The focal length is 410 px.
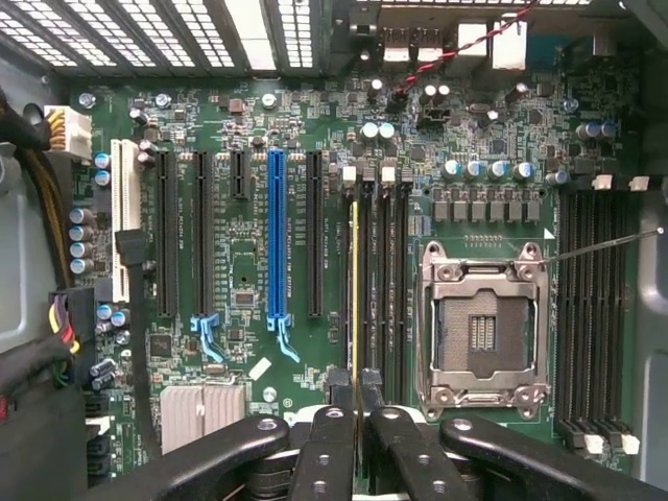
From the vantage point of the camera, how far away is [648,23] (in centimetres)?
18.4

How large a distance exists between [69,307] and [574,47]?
0.986 ft

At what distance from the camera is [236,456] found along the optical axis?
0.288 feet

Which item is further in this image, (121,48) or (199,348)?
(199,348)

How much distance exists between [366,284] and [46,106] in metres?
0.187

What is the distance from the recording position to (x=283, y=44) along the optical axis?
191mm

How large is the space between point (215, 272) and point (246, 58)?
11.4 cm

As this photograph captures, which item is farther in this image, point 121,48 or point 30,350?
point 121,48

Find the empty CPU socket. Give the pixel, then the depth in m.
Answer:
(482, 329), 0.234 m

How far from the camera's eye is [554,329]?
0.774 ft

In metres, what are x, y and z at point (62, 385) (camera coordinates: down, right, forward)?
(0.065, -0.136, 0.205)

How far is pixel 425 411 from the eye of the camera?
0.233 m

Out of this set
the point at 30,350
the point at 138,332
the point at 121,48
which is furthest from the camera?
the point at 138,332

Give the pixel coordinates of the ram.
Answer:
(356,293)

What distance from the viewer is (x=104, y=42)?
18.7cm

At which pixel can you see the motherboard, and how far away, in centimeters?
(260, 125), 22.9 centimeters

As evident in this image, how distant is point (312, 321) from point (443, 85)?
152mm

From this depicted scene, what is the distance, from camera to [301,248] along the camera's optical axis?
231 mm

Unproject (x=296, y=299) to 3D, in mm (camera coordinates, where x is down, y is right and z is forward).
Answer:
(25, -20, 233)

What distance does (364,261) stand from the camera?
0.230m
